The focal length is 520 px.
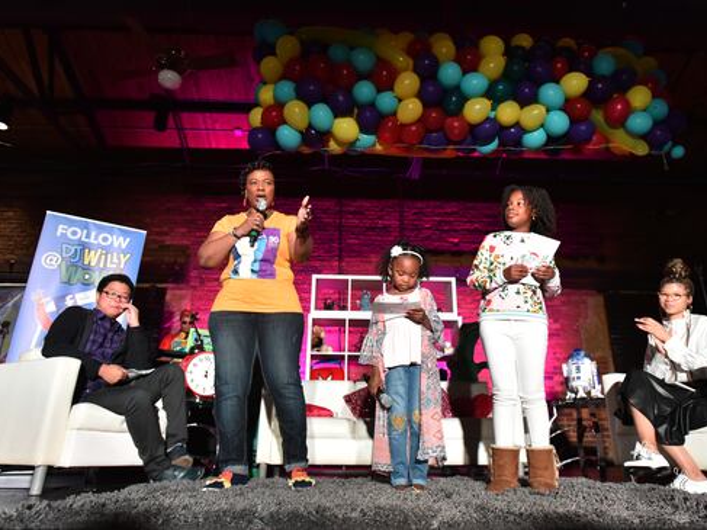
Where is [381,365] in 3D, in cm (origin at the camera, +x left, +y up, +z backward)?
(-14, -50, -259)

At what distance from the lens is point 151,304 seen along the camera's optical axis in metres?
6.96

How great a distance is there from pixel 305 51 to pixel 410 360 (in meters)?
2.83

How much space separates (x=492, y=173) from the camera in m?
7.23

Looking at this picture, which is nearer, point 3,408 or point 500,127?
point 3,408

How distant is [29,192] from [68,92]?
1.71 metres

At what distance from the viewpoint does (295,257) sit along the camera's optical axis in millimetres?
2448

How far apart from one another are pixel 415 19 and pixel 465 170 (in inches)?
116

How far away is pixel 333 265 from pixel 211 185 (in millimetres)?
2127

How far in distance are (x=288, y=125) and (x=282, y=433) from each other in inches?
104

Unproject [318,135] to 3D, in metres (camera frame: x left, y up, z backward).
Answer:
(0.28, 1.04, -4.19)

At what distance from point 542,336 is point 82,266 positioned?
157 inches

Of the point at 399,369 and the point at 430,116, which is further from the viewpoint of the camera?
the point at 430,116

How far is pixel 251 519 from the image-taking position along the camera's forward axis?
5.11 feet

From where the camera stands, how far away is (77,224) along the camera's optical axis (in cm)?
470

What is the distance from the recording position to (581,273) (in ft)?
23.9

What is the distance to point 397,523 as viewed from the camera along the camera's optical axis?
1.57 m

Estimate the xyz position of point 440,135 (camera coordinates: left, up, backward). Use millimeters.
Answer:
(-711, 1052, -4235)

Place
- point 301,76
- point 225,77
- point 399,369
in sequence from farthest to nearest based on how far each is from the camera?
point 225,77 > point 301,76 > point 399,369

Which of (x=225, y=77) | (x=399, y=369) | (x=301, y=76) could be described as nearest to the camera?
(x=399, y=369)

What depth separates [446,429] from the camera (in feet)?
10.9

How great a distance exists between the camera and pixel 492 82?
4151mm
